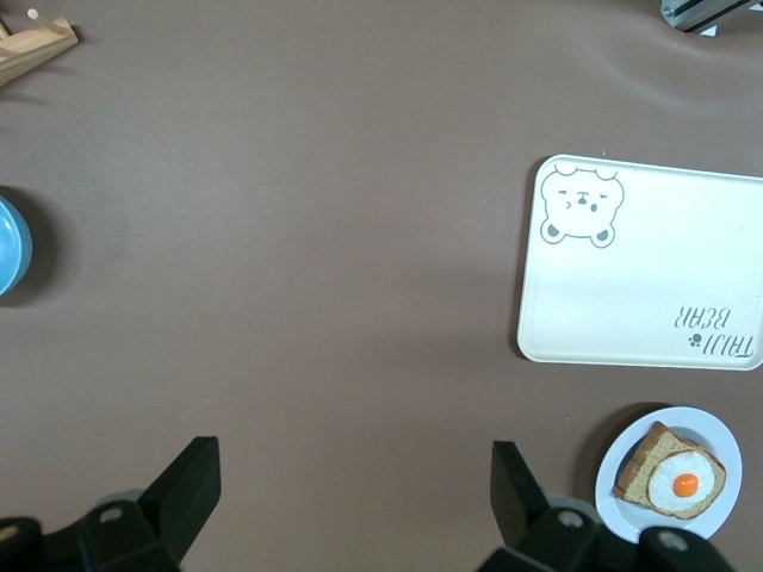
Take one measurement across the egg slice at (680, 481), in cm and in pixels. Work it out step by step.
Physical size ≈ 9.0 cm
Edge pixels: (649, 497), (710, 466)
Size in pixels = sqrt((710 - 649)^2 + (497 - 466)^2) = 68 px
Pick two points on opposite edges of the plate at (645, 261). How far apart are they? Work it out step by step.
Physical size ≈ 26.7 cm
Edge pixels: (639, 364), (647, 165)
Size in pixels = sqrt((647 - 639)^2 + (364 - 165)^2) = 199 px
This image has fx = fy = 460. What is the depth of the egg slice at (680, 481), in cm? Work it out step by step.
Distance from the camera = focal length * physical size / size in pixels = 460 * 9.0 / 68 = 60.9 cm
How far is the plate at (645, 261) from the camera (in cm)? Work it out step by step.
Distance from the camera = focal length * physical size / size in pixels = 460 * 26.7 / 199 = 61.7 cm
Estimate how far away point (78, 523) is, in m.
0.105
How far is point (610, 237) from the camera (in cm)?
60.4
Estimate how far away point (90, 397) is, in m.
0.547
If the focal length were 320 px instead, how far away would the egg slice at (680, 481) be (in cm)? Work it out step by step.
Distance from the camera = focal length * physical size / size in pixels = 320 * 9.0 / 68 = 42.4 cm
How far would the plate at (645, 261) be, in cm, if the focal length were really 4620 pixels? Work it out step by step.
Distance from the camera = focal length * physical size / size in pixels = 4620 * 26.7 / 199 = 619.9 cm
